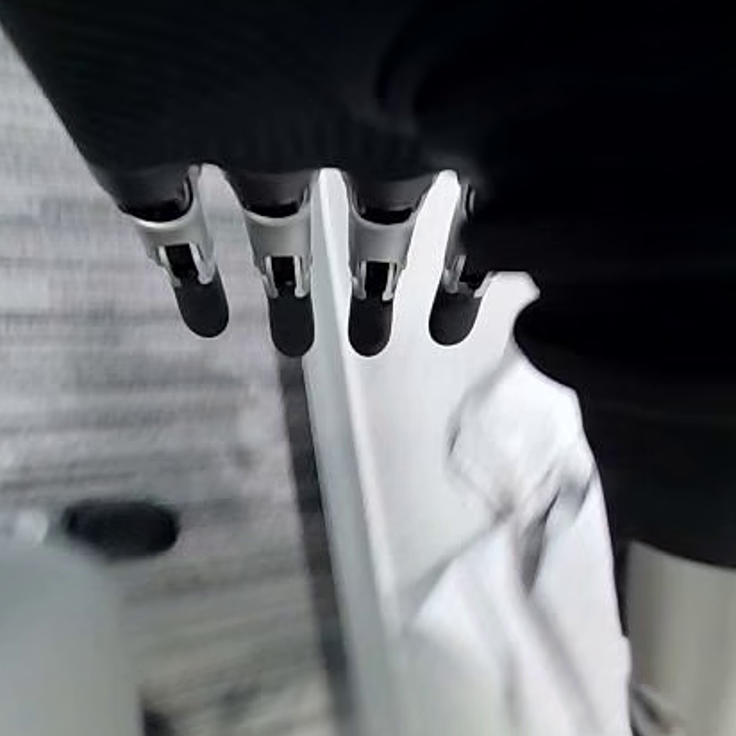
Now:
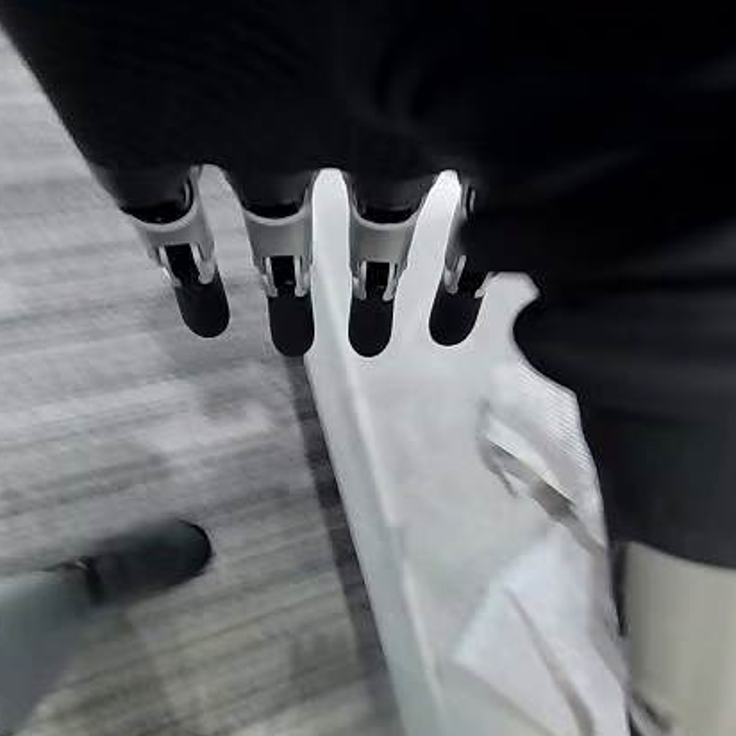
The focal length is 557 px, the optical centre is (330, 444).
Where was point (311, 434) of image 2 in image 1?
[296, 451]
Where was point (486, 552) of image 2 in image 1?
[446, 544]
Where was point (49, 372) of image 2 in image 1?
[73, 365]
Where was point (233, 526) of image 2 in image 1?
[217, 522]
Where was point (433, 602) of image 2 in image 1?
[400, 581]
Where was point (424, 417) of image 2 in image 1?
[409, 435]
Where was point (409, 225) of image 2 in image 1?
on the gripper
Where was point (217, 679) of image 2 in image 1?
[185, 660]
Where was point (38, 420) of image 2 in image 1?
[57, 406]
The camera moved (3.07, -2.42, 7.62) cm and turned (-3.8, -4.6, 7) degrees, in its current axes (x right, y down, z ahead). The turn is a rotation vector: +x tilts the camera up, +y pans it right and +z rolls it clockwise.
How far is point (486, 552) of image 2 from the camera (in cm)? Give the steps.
Match in image 1: (446, 544)
Lens distortion: small
Corrected for the turn = (446, 544) rotated by (3.8, 4.6, -7) degrees = (502, 490)
Shift in y = 490 - 552 = -62 px
Pixels from centre = 490 - 444 = 46 px
Depth = (focal length * move down - pixels from centre * move ahead) / shift = (557 * (-2.42) - 46 * 7.62) / (-62) = (-1347.94 - 350.52) / (-62) = -1698.46 / (-62) = 27.4 cm
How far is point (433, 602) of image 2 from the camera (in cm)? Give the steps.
Match in image 1: (400, 581)
Lens distortion: small
Corrected for the turn = (400, 581) rotated by (3.8, 4.6, -7) degrees = (459, 532)
Shift in y = 532 - 602 = -70 px
Pixels from centre = 532 - 444 = 88 px
Depth = (focal length * move down - pixels from centre * move ahead) / shift = (557 * (-2.42) - 88 * 7.62) / (-70) = (-1347.94 - 670.56) / (-70) = -2018.5 / (-70) = 28.8 cm
